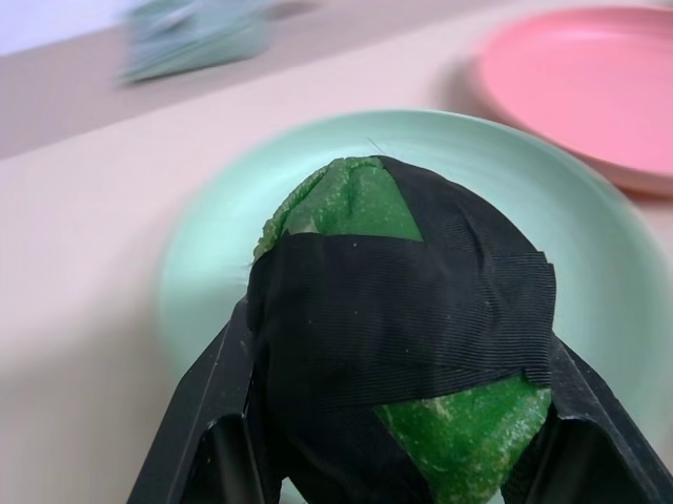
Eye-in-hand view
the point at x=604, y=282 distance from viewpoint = 16.0 centimeters.
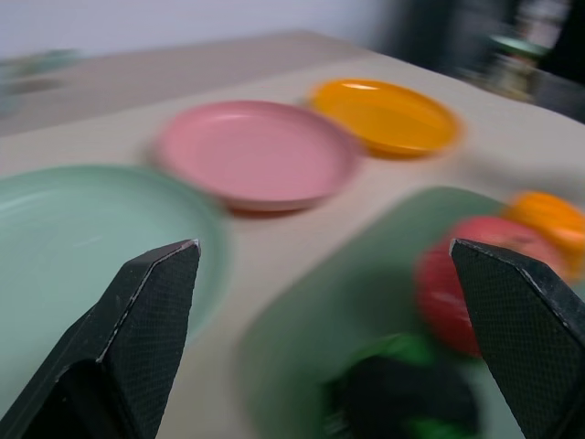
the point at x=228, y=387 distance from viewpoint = 18.3 centimeters.
